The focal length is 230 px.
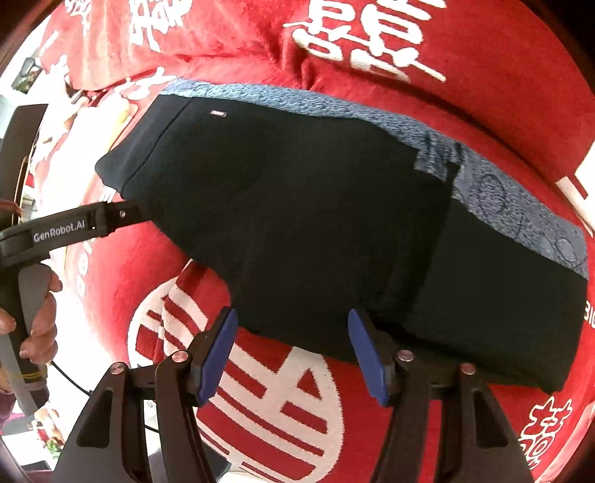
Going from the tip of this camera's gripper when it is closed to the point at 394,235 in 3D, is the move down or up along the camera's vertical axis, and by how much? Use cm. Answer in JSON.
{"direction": "up", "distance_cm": 4.7}

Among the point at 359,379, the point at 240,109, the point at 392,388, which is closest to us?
the point at 392,388

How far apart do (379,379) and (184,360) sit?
0.225ft

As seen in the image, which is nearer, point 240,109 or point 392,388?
point 392,388

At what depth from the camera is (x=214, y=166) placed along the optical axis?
7.71 inches

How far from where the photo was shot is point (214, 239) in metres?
0.189

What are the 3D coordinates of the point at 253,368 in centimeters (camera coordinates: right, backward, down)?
(-3.2, -16.4, 9.1)

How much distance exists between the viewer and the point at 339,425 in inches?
5.51

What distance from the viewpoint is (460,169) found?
0.122 m

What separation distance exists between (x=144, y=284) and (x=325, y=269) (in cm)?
19.3

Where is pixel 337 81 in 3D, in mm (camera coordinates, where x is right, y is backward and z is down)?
(55, -222, -211)

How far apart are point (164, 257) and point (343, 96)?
0.872 ft

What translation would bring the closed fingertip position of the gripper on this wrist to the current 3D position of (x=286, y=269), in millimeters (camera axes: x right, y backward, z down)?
(-6, -30, -25)

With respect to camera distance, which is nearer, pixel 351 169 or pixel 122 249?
pixel 351 169

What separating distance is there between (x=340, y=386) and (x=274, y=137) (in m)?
0.212

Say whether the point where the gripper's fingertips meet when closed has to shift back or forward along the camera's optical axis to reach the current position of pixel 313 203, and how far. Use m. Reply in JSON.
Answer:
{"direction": "forward", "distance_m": 0.035}

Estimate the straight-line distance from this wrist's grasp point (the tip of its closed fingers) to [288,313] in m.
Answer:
0.024

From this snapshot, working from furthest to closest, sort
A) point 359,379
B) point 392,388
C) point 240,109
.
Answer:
point 240,109, point 359,379, point 392,388

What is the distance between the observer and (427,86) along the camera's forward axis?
0.148m

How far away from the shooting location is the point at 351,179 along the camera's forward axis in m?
0.157

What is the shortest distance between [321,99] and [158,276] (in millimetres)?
236

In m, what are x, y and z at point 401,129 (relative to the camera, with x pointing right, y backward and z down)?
(0.087, -0.151, -0.099)

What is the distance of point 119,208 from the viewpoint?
0.119 meters

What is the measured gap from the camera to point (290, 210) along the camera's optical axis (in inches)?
6.65

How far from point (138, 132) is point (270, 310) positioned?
0.928 ft

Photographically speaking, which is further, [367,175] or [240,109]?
[240,109]

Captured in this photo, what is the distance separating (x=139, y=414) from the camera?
0.164 feet
